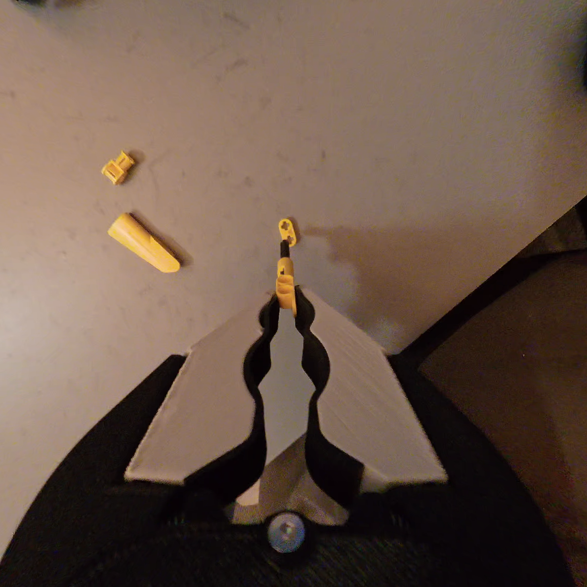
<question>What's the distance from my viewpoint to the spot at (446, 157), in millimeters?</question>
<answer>192 millimeters</answer>
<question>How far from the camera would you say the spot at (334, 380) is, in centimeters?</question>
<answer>8.5 centimeters</answer>
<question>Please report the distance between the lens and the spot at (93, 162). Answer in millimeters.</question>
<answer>172 millimeters</answer>
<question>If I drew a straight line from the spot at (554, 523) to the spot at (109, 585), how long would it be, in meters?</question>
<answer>0.156 meters</answer>
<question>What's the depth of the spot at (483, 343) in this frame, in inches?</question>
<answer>7.1 inches</answer>
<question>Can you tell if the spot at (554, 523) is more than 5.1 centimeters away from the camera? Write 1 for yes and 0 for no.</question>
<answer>1</answer>
